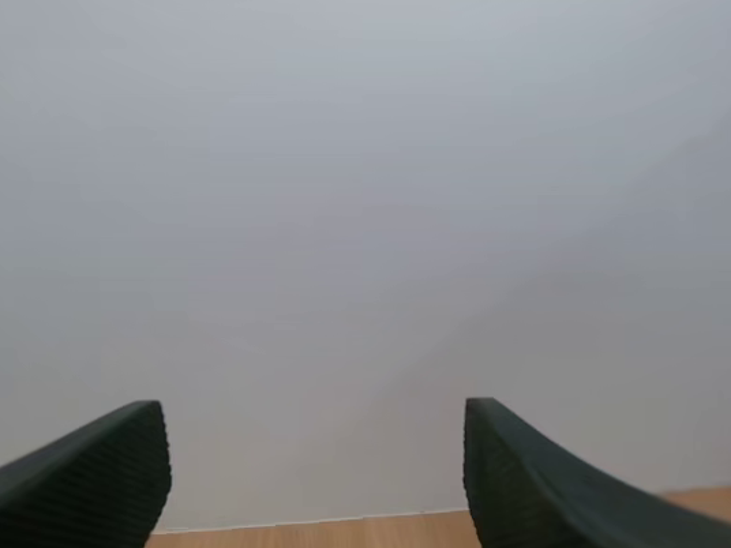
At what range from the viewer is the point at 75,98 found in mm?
434

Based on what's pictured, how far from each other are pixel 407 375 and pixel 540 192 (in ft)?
0.710

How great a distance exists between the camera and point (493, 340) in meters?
0.523

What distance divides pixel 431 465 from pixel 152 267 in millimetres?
339

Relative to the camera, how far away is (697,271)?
1.723ft

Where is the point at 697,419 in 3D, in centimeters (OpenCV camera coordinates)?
(35.9, 15.7, 55.9)

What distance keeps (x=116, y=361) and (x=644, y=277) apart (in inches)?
20.37

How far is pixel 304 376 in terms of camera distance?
51.5 cm

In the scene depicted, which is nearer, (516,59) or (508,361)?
(516,59)

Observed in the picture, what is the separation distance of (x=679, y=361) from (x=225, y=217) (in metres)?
0.479

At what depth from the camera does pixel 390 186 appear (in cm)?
47.6

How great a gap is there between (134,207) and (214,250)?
0.249 feet

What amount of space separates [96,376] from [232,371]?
0.417ft

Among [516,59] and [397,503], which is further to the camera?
[397,503]

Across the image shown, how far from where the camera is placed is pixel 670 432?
22.04 inches

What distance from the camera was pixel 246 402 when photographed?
51.6cm

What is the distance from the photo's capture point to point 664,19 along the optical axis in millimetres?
460

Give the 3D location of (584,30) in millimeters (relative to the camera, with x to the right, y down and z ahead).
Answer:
(188, -209, 455)

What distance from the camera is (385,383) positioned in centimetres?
52.4

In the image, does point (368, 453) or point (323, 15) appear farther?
point (368, 453)

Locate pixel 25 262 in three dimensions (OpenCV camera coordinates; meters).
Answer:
(-0.298, -0.010, 0.466)
